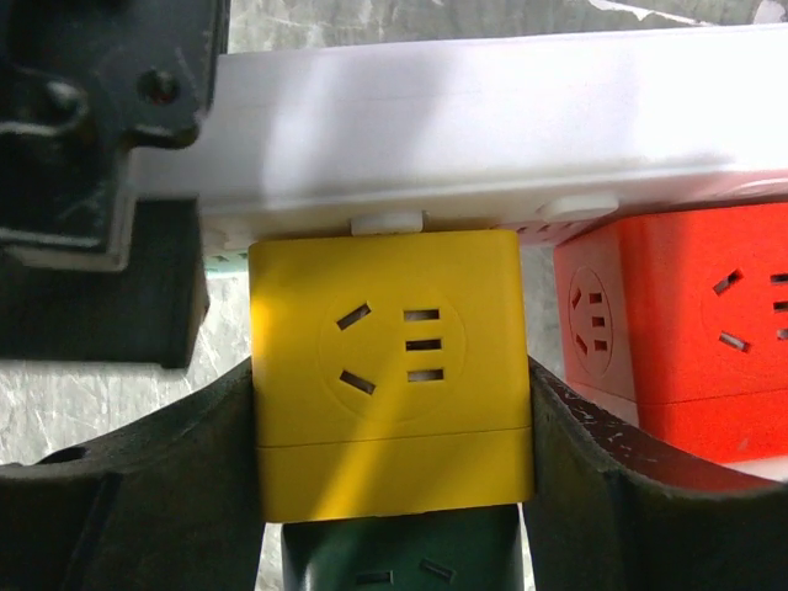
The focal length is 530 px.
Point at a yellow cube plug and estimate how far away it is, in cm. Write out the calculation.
Pixel: (390, 369)
Opposite edges: (254, 382), (526, 367)
Span in the image = sqrt((526 - 254)^2 + (382 - 367)^2) = 272 px
Real span ≈ 5.7 cm
Depth = focal length * real span / span in the image = 530 * 5.7 / 272 = 11.1 cm
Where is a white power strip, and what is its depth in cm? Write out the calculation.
Pixel: (581, 111)
Opposite edges: (536, 37), (550, 221)
Span in the image = sqrt((550 - 536)^2 + (221 - 37)^2) = 185 px
Real span ≈ 3.6 cm
Depth = focal length * real span / span in the image = 530 * 3.6 / 185 = 10.3 cm
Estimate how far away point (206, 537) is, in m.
0.088
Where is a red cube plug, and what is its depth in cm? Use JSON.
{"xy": [741, 326], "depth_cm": 12.0}
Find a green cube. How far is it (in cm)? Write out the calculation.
Pixel: (397, 560)
Opposite edges: (281, 547), (521, 547)
Span in the image = 521 - 281 = 240 px
Real span ≈ 5.3 cm
Depth = focal length * real span / span in the image = 530 * 5.3 / 240 = 11.7 cm
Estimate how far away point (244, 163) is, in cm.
9.3
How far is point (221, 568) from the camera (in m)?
0.095
